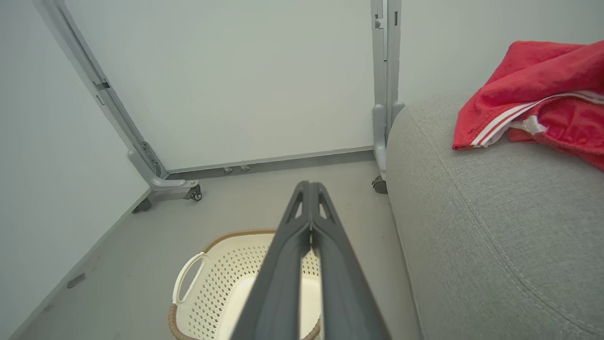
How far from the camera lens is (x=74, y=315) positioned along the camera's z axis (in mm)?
633

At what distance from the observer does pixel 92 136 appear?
2.439ft

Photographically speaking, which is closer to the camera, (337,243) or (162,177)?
(337,243)

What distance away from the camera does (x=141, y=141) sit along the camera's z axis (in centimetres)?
97.0

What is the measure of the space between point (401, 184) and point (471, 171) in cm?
15.2

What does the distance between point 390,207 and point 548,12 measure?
0.69m

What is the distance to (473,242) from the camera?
0.24 meters

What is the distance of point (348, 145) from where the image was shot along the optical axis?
35.22 inches

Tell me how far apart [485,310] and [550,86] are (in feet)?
0.83

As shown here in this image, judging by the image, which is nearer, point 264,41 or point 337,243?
point 337,243

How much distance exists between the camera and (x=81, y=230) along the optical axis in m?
0.69

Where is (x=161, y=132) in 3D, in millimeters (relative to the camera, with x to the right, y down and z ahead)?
(-581, -154, 953)

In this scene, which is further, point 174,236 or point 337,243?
point 174,236

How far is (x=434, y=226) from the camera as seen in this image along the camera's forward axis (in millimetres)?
299

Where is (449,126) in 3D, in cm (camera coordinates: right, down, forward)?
(24.5, -7.1, 37.5)

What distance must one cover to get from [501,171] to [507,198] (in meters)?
0.04

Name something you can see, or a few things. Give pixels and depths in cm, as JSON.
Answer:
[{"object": "seat", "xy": [472, 227], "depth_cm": 24.8}, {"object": "basket", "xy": [227, 264], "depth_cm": 56.3}, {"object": "clothing", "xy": [533, 108], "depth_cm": 26.0}]

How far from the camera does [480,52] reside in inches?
26.02
